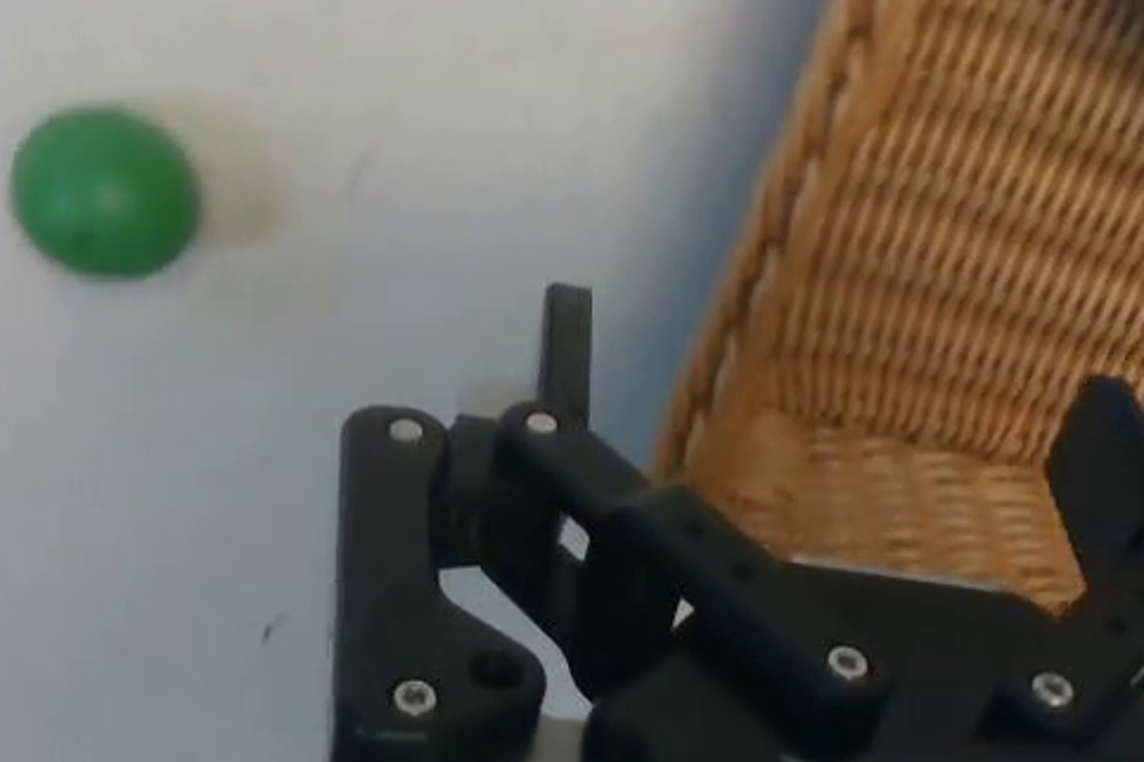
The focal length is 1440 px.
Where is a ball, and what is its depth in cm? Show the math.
Position in the image: (107, 190)
Edges: (105, 107), (105, 278)
Apparent size = 278 - 107 = 171 px
True size ≈ 4.1 cm
Distance from the camera = focal length × true size / apparent size = 1440 × 4.1 / 171 = 34.5 cm
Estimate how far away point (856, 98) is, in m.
0.32
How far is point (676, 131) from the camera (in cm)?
38.4
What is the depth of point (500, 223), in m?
0.40
